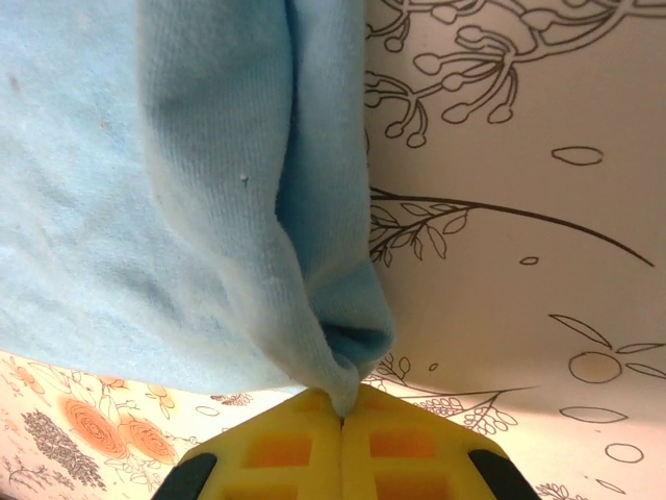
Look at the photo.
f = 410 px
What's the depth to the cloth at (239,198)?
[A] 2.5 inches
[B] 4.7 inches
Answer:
[A]
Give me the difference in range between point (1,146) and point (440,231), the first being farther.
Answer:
1.0 inches
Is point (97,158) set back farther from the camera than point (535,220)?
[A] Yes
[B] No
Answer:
[A]
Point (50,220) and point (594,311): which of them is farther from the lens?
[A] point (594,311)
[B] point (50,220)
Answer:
[B]
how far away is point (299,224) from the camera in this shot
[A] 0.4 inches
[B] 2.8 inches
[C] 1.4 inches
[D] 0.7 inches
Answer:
[B]
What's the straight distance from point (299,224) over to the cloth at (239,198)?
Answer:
0.5 inches
